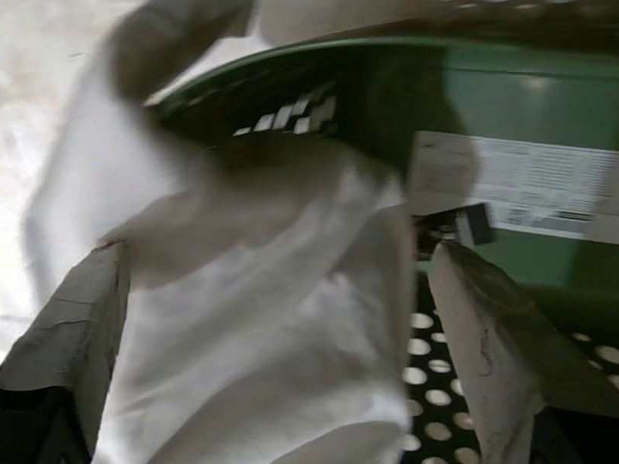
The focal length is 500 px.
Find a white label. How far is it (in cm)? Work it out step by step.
Position in the image: (552, 191)
Edge pixels: (554, 236), (563, 145)
Size in the image = sqrt((563 - 554)^2 + (236 - 145)^2) = 91 px
True size ≈ 7.4 cm
Depth = focal length * true size / size in the image = 500 * 7.4 / 91 = 40.7 cm
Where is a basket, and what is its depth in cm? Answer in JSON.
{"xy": [582, 89], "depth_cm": 34.4}
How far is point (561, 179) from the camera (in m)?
0.380
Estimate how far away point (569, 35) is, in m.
0.333
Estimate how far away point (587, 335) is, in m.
0.419
